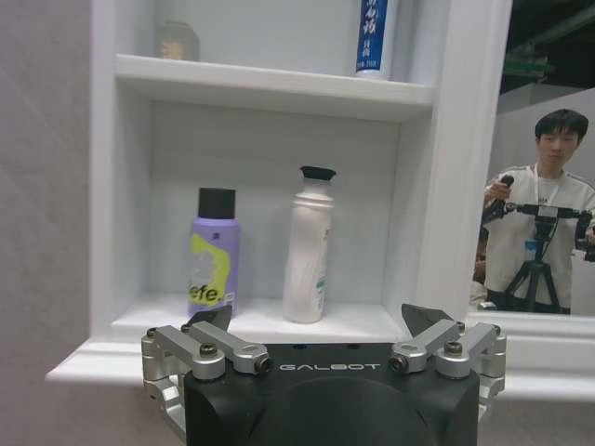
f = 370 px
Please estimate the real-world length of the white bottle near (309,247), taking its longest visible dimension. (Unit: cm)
14.6 cm, roughly.
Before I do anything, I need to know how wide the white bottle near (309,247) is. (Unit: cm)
Something like 3.8 cm.
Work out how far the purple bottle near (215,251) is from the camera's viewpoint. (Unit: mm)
Around 327 mm.
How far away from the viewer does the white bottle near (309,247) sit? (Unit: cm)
Close to 33.9 cm.
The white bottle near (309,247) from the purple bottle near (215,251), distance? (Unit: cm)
Close to 8.5 cm.
